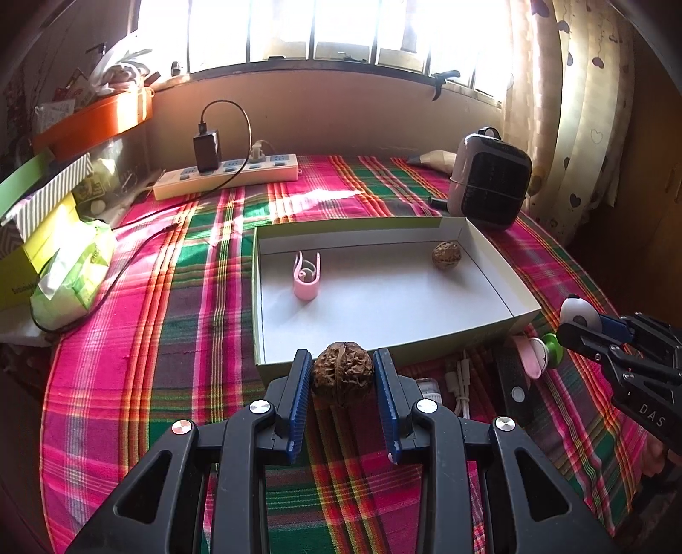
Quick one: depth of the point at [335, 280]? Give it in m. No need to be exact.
0.24 meters

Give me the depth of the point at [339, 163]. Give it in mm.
474 millimeters

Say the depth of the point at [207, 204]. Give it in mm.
335 millimeters

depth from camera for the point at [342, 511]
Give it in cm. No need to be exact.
11 centimeters

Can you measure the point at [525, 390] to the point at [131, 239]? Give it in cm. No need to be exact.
46 centimeters

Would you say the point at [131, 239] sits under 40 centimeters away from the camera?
yes

